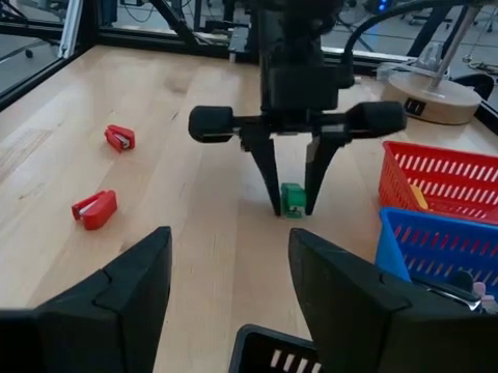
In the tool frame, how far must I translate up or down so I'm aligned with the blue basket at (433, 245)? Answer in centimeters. Down 7.8 cm.
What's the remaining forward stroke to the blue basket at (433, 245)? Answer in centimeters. 12.9 cm.
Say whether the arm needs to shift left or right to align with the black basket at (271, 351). Right.
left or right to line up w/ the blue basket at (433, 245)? Right.
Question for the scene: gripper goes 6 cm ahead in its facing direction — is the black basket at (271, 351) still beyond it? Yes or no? No.
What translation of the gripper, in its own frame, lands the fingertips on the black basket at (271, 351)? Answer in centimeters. Right 2.5 cm; down 8.4 cm; forward 3.4 cm.
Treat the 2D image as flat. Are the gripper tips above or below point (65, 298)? Above.
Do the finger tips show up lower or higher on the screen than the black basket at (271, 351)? Higher.
